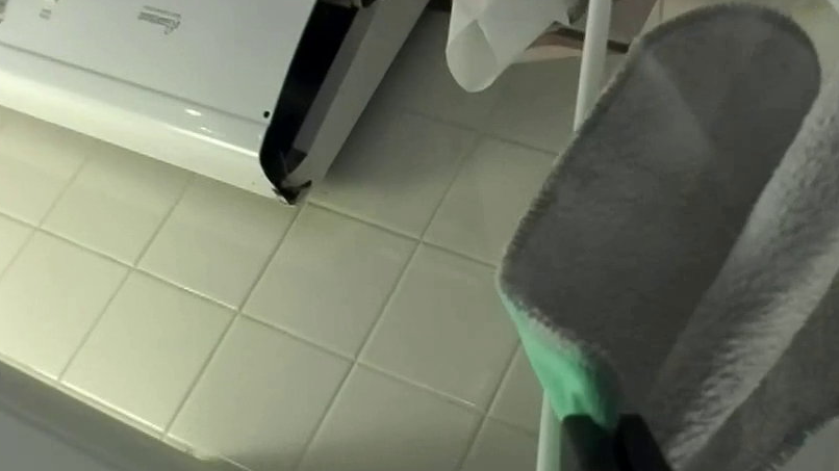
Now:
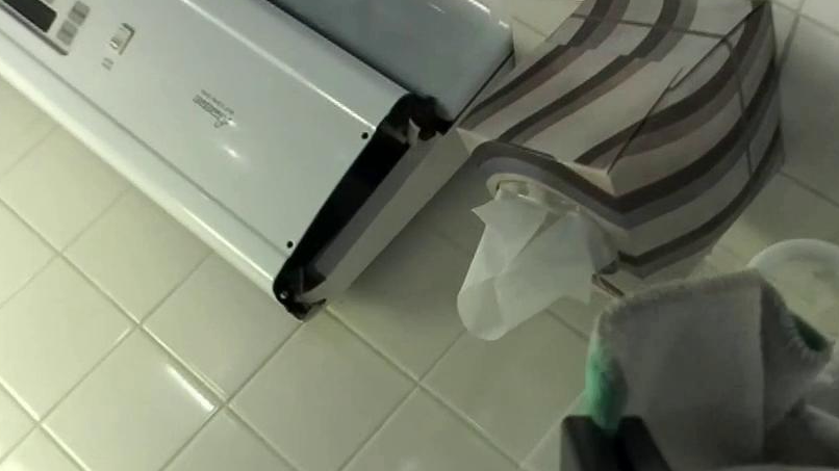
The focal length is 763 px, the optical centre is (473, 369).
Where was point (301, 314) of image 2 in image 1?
[291, 199]
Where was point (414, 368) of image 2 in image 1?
[413, 228]
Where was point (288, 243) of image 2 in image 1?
[265, 114]
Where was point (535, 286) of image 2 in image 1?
[519, 19]
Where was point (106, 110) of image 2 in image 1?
[55, 56]
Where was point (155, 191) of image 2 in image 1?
[121, 116]
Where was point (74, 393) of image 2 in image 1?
[86, 344]
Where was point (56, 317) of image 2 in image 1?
[50, 283]
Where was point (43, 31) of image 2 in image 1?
out of view
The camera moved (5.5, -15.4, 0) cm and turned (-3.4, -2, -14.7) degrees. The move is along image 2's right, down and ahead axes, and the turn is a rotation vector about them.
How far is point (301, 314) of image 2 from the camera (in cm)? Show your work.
Match in image 1: (291, 199)
Lens distortion: small
With the camera's turn undone = (291, 199) rotated by (3.4, 2, 14.7) degrees = (371, 115)
Shift in y = 115 - 314 = -199 px
Pixels from centre = 115 - 369 = -254 px
Depth = (focal length * move down - pixels from centre * move ahead) / shift = (763 * (-15.4) - (-254) * 0) / (-199) = (-11750.2 - 0) / (-199) = -11750.2 / (-199) = 59.0 cm
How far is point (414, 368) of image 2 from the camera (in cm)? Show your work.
Match in image 1: (413, 228)
Lens distortion: small
With the camera's turn undone = (413, 228) rotated by (3.4, 2, 14.7) degrees = (483, 174)
Shift in y = 174 - 368 = -194 px
Pixels from centre = 174 - 369 = -195 px
Depth = (focal length * move down - pixels from centre * move ahead) / shift = (763 * (-15.4) - (-195) * 0) / (-194) = (-11750.2 - 0) / (-194) = -11750.2 / (-194) = 60.6 cm
